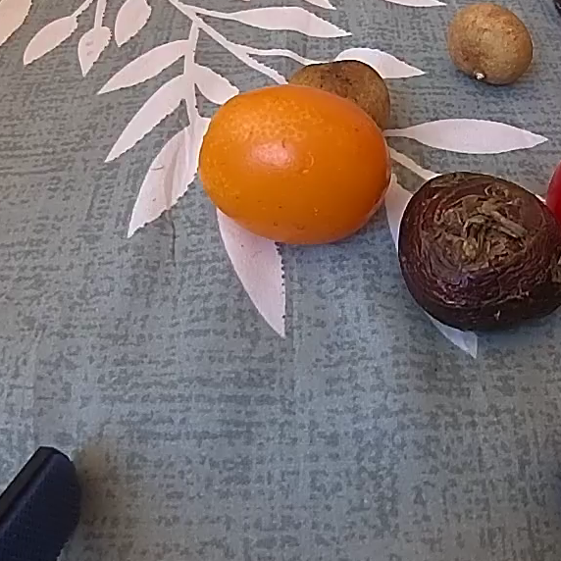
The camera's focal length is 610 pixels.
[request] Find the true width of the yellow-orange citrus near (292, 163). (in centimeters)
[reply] 4.2
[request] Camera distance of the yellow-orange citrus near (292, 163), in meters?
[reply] 0.125
